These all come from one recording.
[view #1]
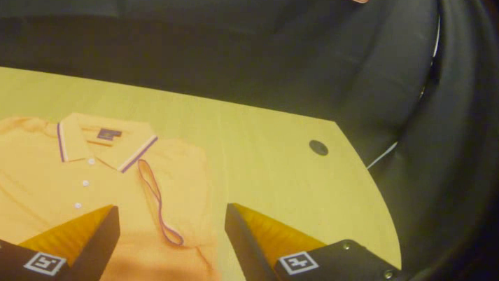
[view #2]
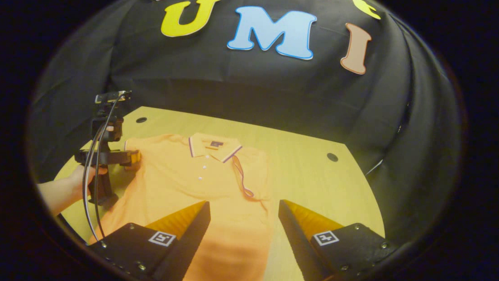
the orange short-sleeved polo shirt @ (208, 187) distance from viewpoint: 31.1 centimetres
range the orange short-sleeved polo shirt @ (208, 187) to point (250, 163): 13.6 centimetres
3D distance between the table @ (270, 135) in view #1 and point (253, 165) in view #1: 11.7 centimetres
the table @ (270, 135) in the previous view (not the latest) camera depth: 48.6 centimetres
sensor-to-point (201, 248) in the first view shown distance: 23.5 centimetres
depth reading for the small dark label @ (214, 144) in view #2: 44.5 centimetres
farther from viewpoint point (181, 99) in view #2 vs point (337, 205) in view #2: Point (181, 99) in view #2
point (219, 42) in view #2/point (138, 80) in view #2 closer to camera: Point (219, 42) in view #2
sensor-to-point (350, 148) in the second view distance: 62.8 centimetres
